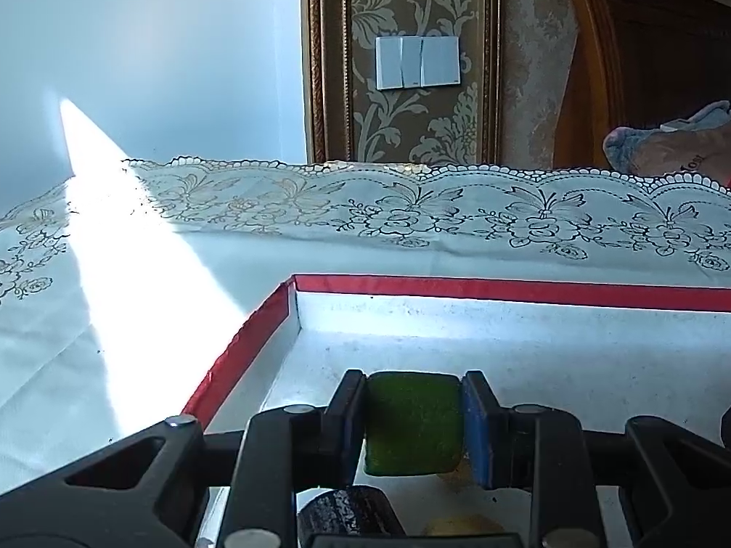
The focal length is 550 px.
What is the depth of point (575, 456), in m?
0.08
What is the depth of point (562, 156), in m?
1.21
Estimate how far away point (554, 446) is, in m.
0.09
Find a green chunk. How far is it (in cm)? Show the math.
Location: (412, 410)
Edge pixels: (414, 372), (414, 475)
Size in pixels = 475 − 372 = 103 px
Real size ≈ 2.9 cm
Depth = focal length × real size / size in pixels = 550 × 2.9 / 103 = 15.5 cm
